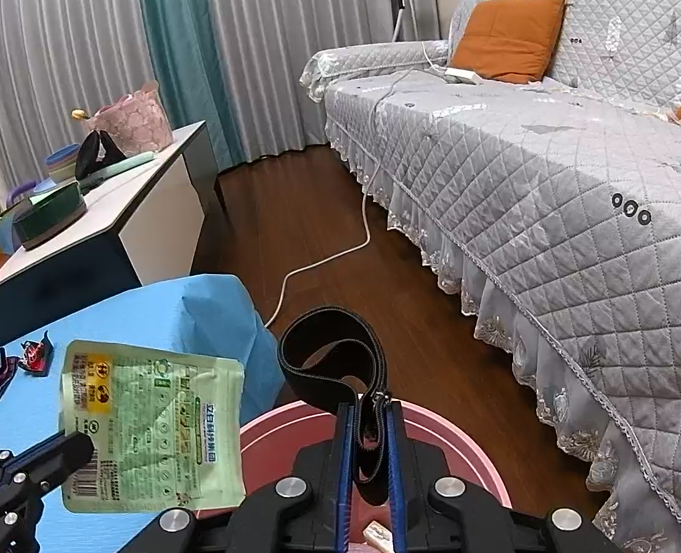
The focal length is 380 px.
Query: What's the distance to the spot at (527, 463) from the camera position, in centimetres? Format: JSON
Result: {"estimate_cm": 47.9}
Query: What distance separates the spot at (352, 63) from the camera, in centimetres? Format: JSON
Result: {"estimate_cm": 156.5}
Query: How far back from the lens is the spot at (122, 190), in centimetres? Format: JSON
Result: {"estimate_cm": 60.9}
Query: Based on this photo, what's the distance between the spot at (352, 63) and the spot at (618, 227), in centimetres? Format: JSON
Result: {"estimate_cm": 160.8}
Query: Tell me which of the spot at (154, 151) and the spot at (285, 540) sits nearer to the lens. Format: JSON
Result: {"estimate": "spot at (285, 540)"}
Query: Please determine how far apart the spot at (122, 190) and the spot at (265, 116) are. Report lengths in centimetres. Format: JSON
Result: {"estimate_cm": 170.2}
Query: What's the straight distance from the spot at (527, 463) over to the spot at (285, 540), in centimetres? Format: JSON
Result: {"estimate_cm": 56.6}
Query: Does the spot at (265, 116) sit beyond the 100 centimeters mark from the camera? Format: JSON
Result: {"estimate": true}
